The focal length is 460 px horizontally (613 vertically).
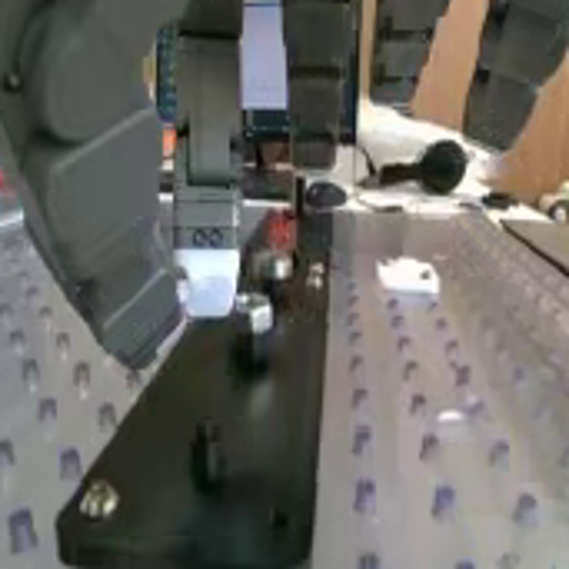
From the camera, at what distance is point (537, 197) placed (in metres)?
2.610

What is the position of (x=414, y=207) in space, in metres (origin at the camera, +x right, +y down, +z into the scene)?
(0.269, -0.119, 0.936)

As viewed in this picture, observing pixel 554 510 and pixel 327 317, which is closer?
pixel 554 510

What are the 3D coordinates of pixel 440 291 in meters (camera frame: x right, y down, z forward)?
(0.105, 0.003, 0.303)

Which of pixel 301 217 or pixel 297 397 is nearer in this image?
pixel 297 397

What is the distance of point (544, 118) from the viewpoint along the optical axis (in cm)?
253.6

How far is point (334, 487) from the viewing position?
14.7cm

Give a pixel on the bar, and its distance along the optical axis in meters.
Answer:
[251, 537], 0.120 meters

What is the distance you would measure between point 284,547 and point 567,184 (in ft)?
9.330

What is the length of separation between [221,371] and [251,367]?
0.013 m

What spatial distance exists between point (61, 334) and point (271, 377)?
0.395 ft

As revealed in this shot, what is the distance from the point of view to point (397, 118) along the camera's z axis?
1195mm

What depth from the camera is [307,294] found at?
269mm

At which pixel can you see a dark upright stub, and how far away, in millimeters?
(207, 454), 138 millimeters

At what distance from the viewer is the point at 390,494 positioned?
145mm

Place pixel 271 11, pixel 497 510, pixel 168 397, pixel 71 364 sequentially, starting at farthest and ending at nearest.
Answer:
1. pixel 271 11
2. pixel 71 364
3. pixel 168 397
4. pixel 497 510

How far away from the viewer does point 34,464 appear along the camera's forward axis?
15.5 cm

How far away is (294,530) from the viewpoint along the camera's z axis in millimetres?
122

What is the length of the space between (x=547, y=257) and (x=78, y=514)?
0.392 meters
